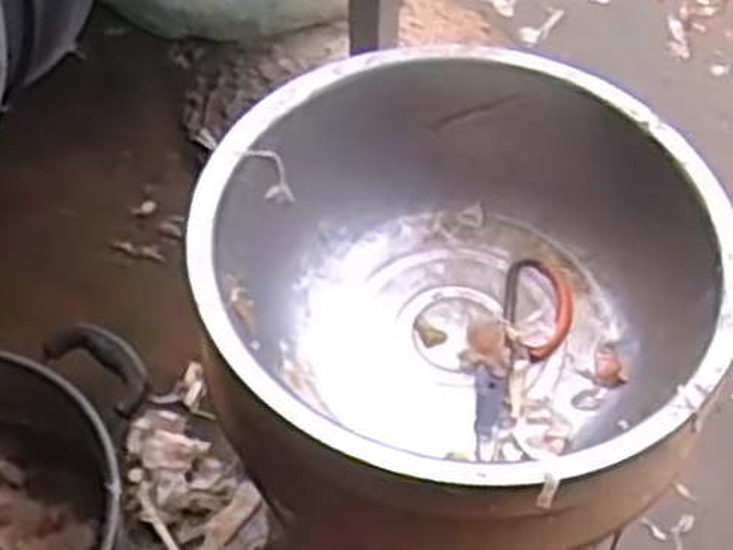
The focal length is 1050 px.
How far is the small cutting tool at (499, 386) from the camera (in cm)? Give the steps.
Edges: (544, 262), (480, 462)
Actual size across the view ≈ 13.5 cm
Apparent size = √((544 - 480)² + (462 - 262)²) = 210 px
Depth = focal length × actual size / apparent size = 1050 × 13.5 / 210 = 67.5 cm
